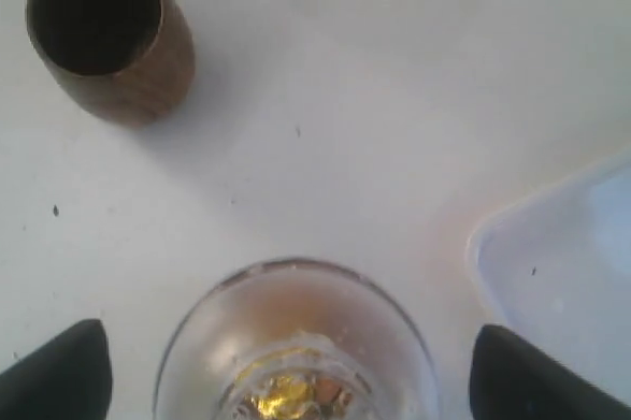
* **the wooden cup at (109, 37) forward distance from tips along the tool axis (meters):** 0.205
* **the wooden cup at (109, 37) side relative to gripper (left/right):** left
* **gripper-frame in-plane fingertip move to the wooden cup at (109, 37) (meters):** left by 0.094 and up by 0.073
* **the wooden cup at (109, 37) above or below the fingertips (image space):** above
